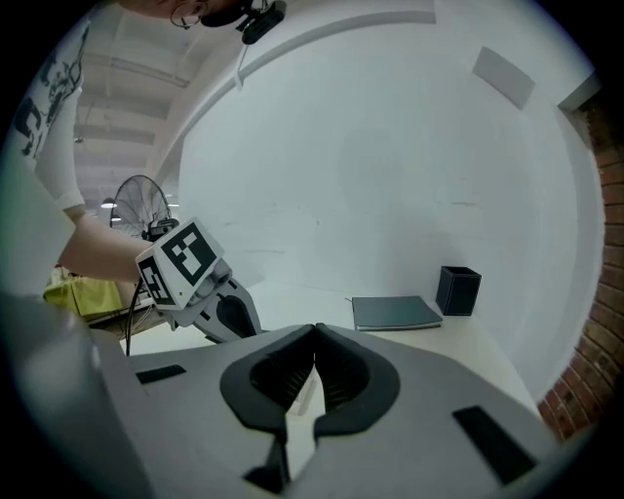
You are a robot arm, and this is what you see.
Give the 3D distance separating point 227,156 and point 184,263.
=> 96.7 centimeters
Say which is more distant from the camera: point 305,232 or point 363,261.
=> point 305,232
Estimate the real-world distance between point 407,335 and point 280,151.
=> 80.0 centimeters
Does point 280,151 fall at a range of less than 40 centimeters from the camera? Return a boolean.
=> false
